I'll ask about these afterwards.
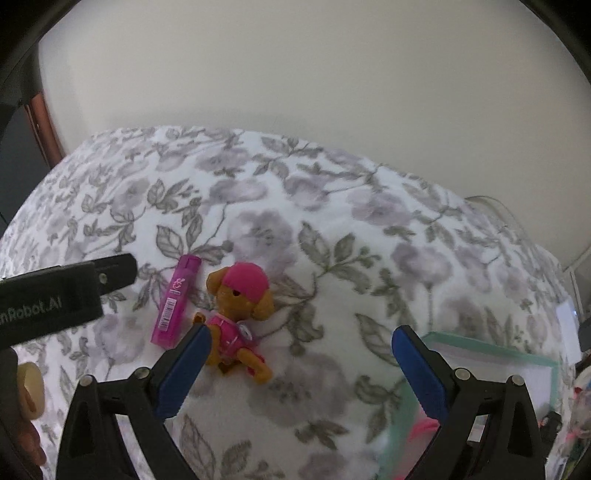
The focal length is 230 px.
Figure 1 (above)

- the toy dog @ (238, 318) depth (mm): 142
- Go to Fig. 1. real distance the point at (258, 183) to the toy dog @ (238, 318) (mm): 162
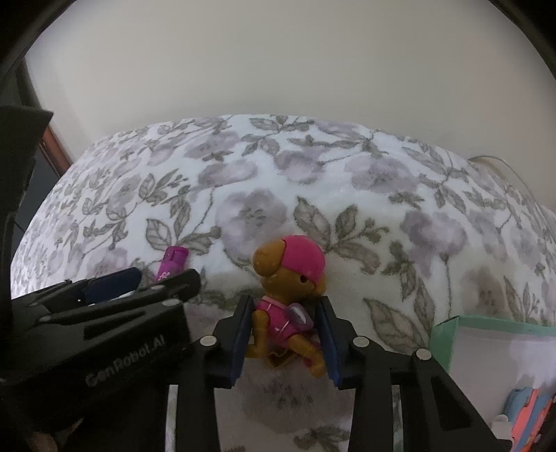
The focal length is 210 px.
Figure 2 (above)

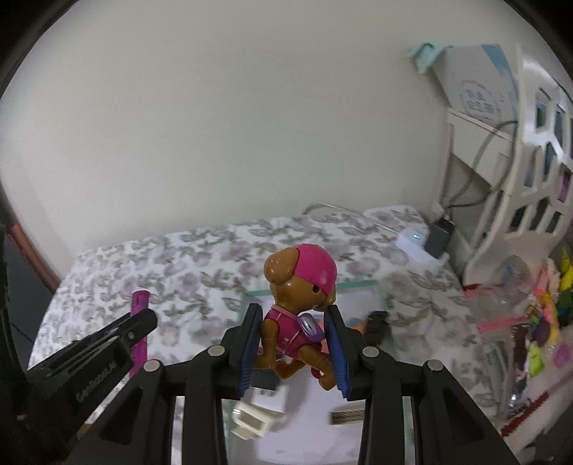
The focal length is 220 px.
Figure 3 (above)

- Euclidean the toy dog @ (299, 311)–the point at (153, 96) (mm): 573
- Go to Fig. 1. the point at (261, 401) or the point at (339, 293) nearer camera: point at (261, 401)
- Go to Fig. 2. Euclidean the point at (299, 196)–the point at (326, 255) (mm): 61
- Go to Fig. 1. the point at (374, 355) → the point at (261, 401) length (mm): 88
